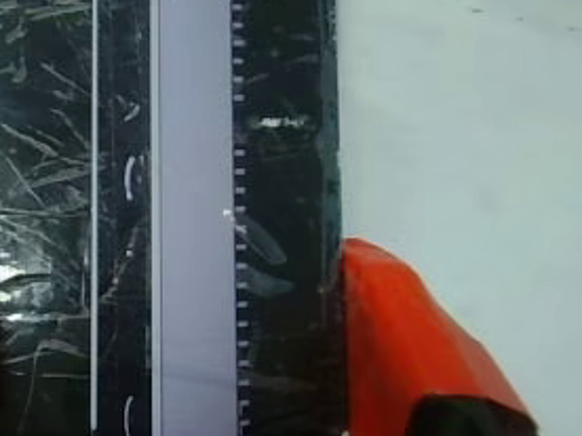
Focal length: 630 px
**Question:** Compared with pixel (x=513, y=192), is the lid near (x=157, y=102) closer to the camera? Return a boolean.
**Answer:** True

